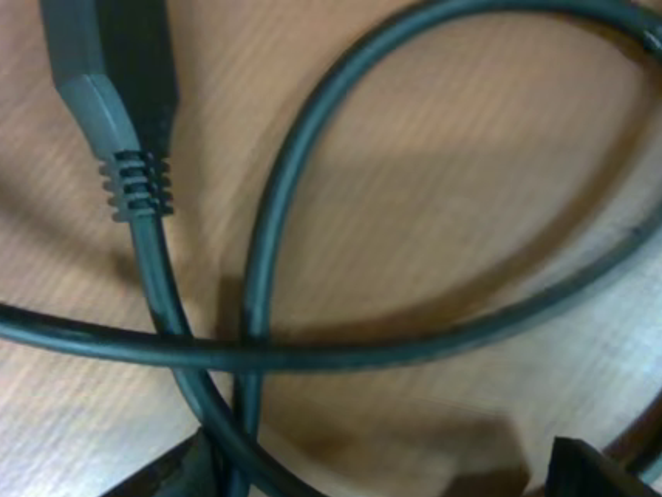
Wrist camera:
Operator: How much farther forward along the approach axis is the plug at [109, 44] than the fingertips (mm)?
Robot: 16 millimeters
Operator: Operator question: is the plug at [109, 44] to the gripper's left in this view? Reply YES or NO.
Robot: YES
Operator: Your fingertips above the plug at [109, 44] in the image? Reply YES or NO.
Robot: NO
